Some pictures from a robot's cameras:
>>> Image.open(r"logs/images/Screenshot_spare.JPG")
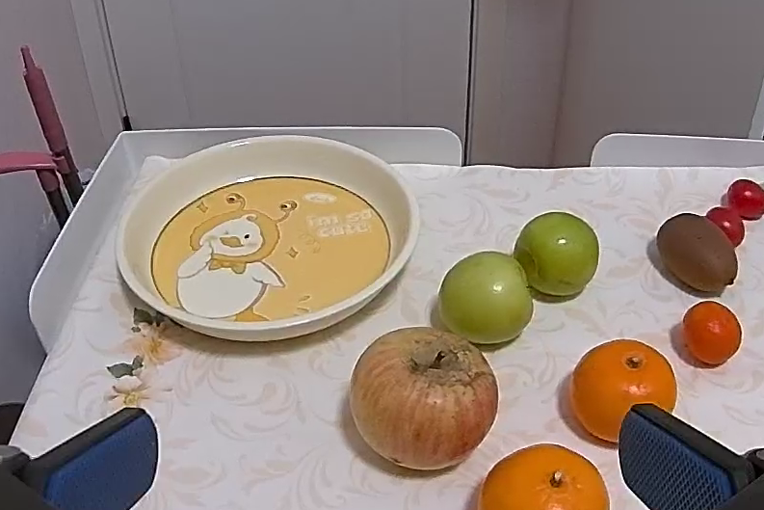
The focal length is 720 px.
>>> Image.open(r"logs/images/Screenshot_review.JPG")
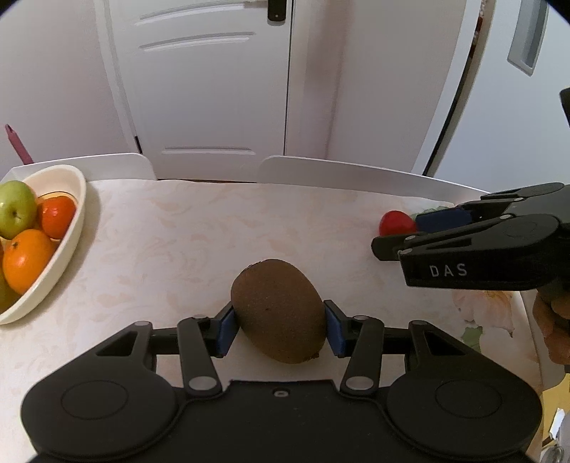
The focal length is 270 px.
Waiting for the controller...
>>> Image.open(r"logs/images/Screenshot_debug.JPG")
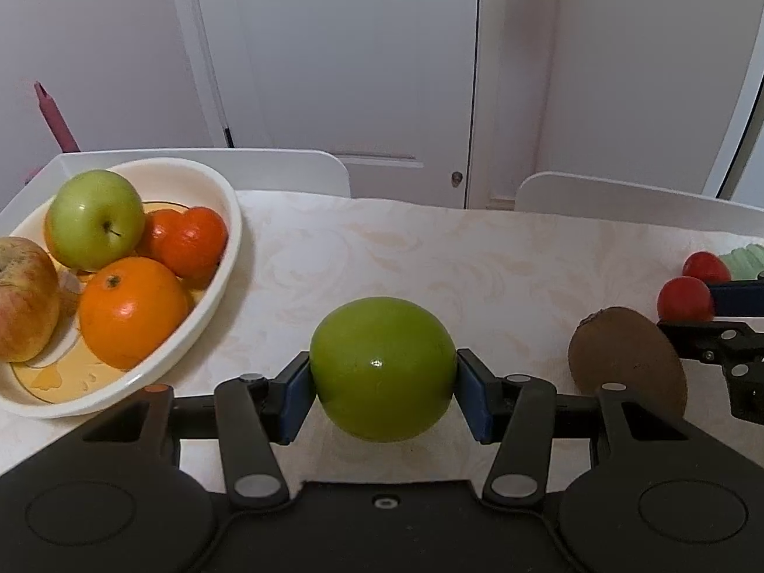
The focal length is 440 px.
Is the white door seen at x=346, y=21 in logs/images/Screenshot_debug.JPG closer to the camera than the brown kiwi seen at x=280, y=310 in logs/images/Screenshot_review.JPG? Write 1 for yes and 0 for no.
0
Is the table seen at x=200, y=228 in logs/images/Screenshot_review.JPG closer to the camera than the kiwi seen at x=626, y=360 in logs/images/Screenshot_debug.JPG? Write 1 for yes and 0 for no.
0
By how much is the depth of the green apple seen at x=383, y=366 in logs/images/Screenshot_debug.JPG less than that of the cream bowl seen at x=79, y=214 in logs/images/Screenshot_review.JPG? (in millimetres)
52 mm
